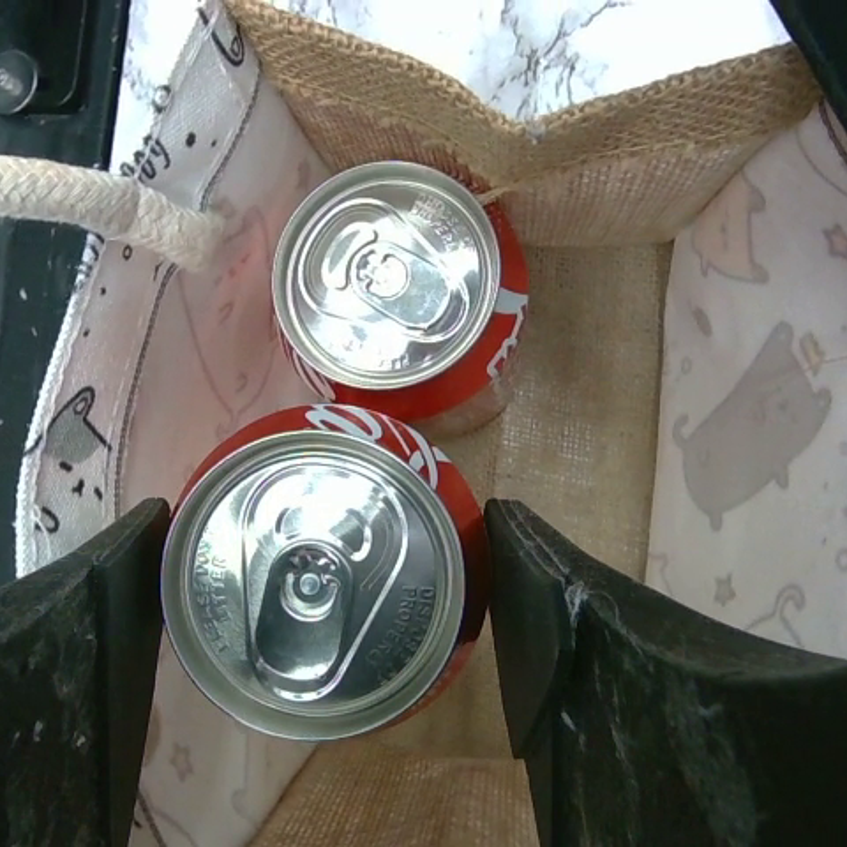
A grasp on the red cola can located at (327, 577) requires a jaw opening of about 6 cm.
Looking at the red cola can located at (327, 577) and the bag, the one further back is the bag.
